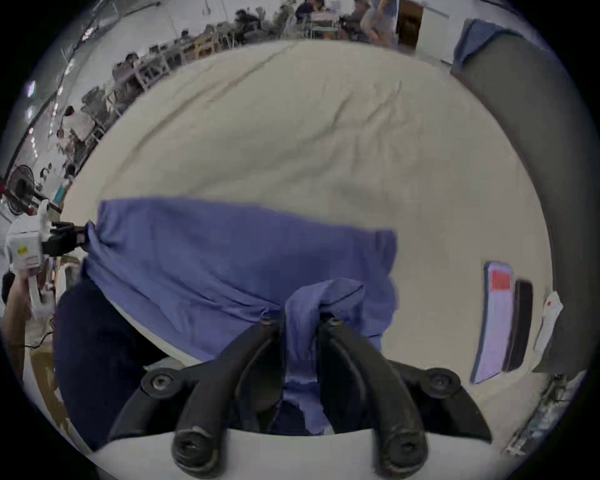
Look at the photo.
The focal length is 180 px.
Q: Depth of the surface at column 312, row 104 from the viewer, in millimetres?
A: approximately 267 mm
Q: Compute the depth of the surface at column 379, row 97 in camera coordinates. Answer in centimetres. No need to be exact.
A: approximately 28 cm
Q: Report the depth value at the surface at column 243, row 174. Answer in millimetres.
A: approximately 225 mm
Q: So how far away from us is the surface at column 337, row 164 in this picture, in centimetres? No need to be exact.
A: approximately 21 cm
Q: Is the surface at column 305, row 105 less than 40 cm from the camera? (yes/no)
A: yes
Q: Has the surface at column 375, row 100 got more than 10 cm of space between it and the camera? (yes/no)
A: yes
